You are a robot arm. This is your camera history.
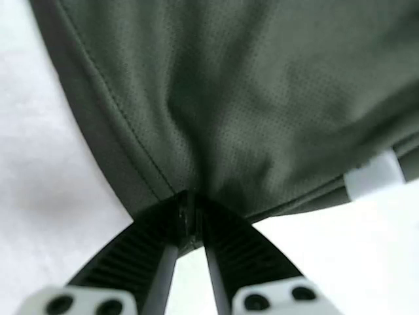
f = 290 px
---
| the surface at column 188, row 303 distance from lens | 16.2 cm |
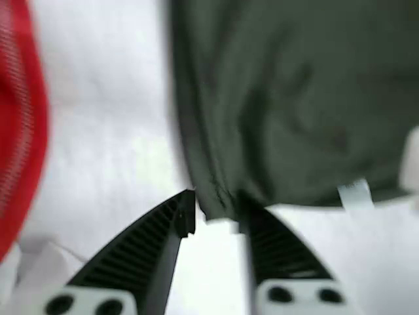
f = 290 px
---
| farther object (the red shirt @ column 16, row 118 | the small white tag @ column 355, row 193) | the small white tag |
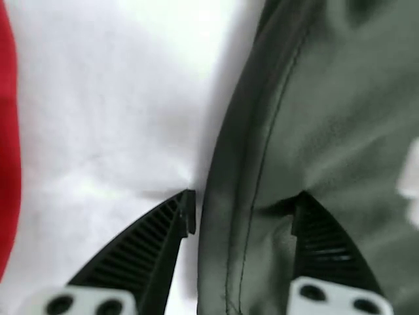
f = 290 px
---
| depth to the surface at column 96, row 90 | 10.5 cm |
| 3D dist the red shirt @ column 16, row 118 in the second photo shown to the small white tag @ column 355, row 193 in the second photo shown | 19.7 cm |
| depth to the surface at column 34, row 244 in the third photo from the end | 14.1 cm |
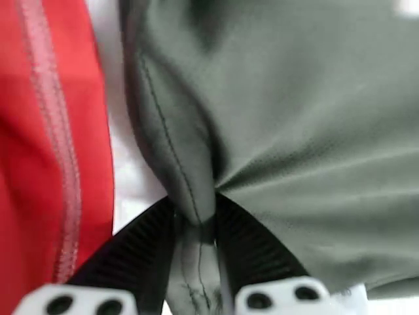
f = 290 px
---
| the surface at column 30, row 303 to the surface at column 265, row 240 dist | 6.7 cm |
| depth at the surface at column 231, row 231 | 10.3 cm |
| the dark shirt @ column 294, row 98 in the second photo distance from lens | 16.5 cm |
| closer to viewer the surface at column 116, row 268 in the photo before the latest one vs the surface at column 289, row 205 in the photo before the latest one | the surface at column 116, row 268 in the photo before the latest one |
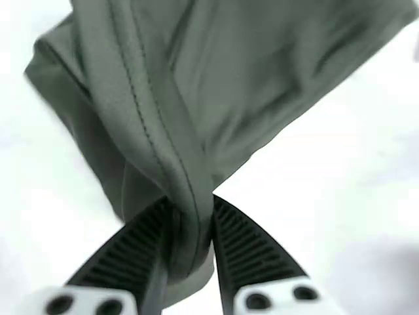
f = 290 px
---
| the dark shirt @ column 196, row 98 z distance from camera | 20.4 cm |
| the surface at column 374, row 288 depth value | 24.5 cm |
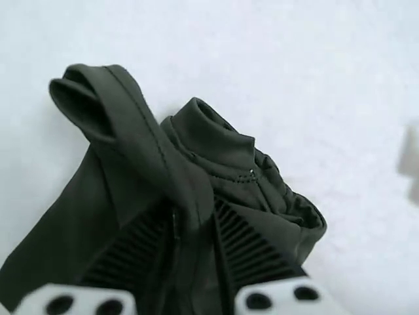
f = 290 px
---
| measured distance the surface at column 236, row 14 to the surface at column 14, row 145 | 17.1 cm |
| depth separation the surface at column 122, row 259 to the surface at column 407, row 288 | 8.8 cm |
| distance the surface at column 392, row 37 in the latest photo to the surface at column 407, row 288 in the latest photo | 15.5 cm |
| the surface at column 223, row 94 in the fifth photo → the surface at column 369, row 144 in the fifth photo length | 10.8 cm |
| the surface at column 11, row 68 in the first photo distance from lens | 11.6 cm |
